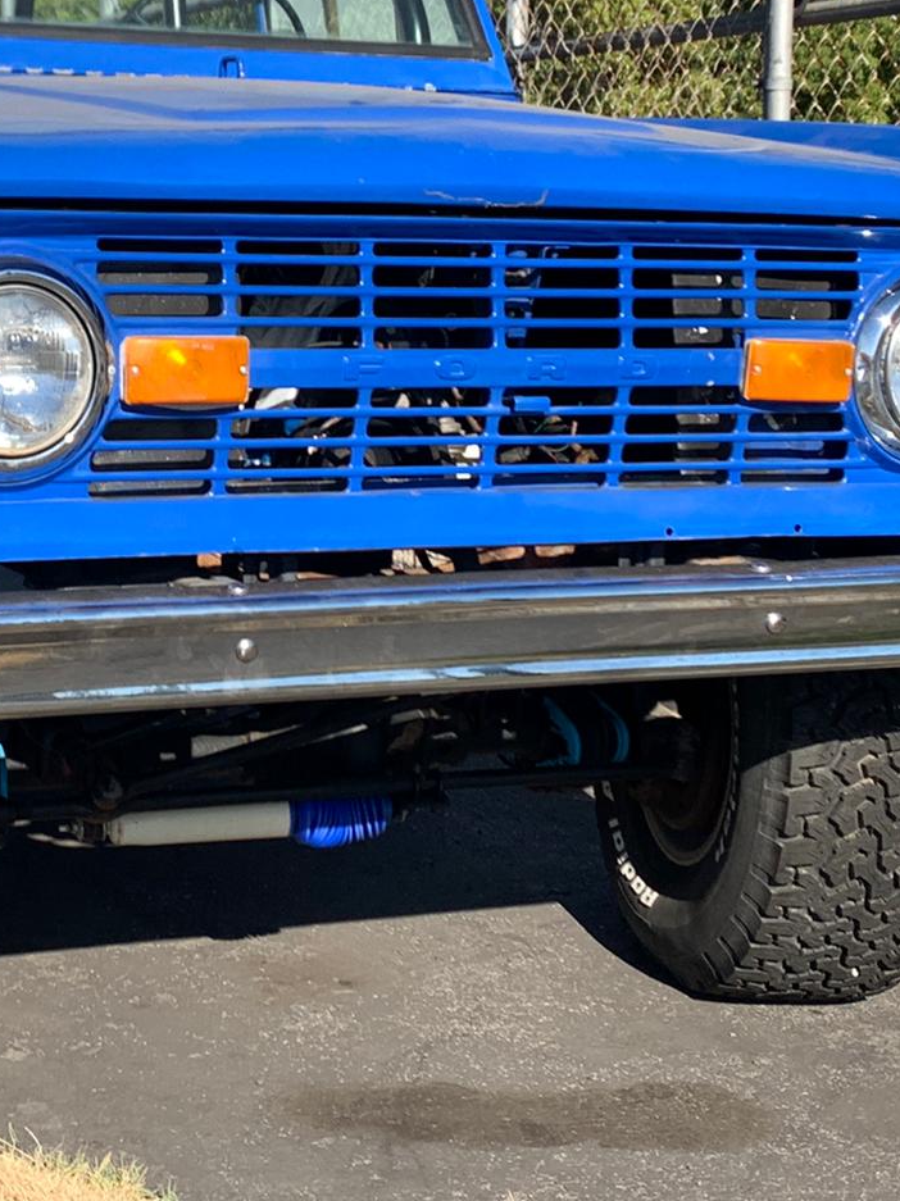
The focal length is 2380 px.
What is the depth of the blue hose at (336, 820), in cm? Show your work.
Edge pixels: (291, 826), (392, 820)
Actual span ≈ 15.6 cm
Span in pixels = √((392 - 291)² + (826 - 820)²) = 101 px
Depth = focal length × actual span / span in pixels = 2380 × 15.6 / 101 = 367.6 cm
